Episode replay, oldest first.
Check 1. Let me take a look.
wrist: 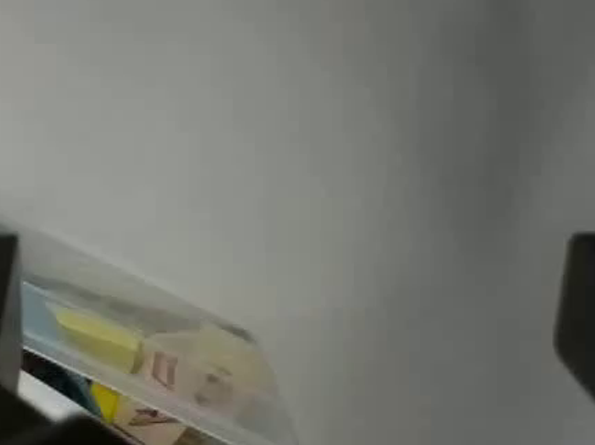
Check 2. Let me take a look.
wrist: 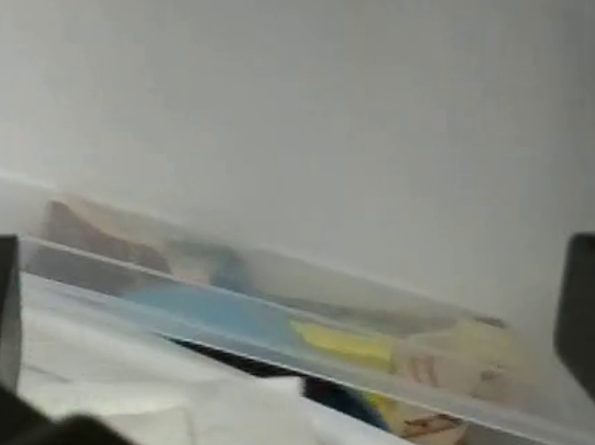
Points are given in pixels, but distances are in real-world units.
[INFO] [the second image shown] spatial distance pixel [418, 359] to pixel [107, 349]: 18 cm
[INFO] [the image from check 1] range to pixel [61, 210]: 47 cm
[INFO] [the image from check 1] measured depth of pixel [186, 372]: 48 cm
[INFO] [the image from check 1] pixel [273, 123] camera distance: 45 cm
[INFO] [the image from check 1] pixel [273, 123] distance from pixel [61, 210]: 11 cm
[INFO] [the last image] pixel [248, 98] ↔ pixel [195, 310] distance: 10 cm
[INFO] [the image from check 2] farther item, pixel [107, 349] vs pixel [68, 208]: pixel [68, 208]
